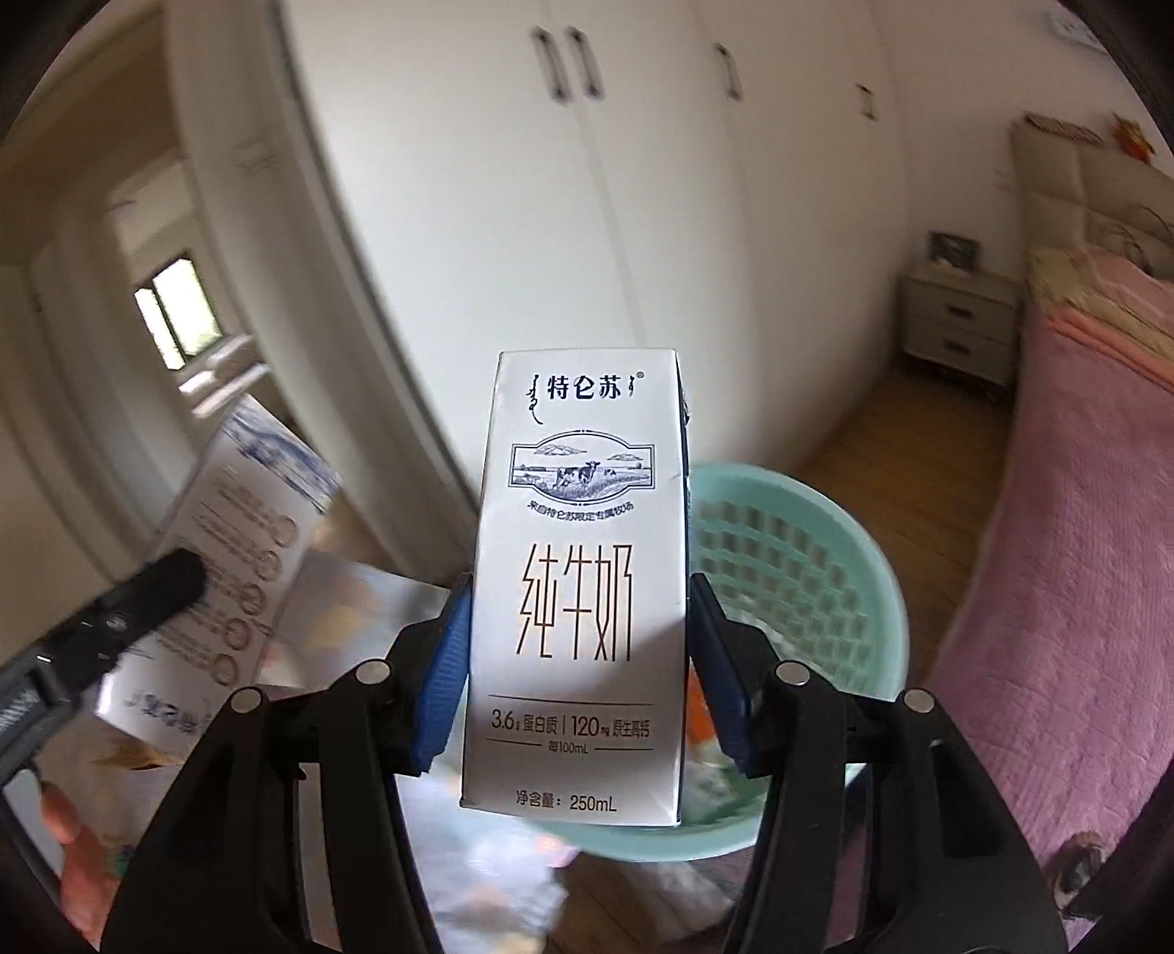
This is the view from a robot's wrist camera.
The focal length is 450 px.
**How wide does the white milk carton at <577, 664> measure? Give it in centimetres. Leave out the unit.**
4.7

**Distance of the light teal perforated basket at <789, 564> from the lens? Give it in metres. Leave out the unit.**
0.308

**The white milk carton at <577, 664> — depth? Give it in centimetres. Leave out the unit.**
9.1

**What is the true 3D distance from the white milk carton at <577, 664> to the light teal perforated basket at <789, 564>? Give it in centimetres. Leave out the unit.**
26.7

